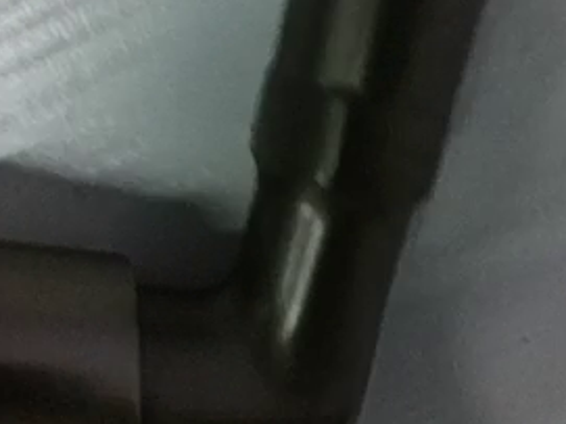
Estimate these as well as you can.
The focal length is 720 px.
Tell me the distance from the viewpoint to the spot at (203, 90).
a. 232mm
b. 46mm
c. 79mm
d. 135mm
c

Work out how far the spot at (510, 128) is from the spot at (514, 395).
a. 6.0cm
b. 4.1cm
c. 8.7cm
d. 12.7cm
b

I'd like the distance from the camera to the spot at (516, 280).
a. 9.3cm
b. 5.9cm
a

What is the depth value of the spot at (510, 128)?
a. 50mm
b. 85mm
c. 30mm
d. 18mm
b

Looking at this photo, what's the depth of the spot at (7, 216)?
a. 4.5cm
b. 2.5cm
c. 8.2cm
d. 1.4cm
c

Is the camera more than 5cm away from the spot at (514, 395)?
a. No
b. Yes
b

